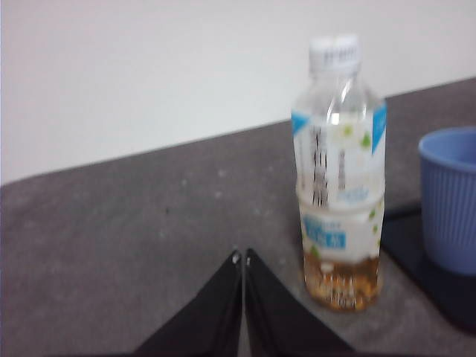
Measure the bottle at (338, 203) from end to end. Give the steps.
Physical size ≈ 21.0 cm
Endpoints: (338, 36), (338, 309)
Size in the image = 309 - 36 = 273 px
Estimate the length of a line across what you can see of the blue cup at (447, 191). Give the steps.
Physical size ≈ 12.3 cm
Endpoints: (447, 129), (447, 269)
Size in the image = 269 - 129 = 140 px
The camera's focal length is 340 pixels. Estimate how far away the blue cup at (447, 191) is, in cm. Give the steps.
Depth = focal length · physical size / size in the image = 340 · 12.3 / 140 = 29.9 cm
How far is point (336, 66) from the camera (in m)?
0.213
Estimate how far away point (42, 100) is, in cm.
62.4
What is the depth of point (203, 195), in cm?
49.9
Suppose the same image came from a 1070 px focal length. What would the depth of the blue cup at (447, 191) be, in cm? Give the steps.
Depth = focal length · physical size / size in the image = 1070 · 12.3 / 140 = 94.0 cm
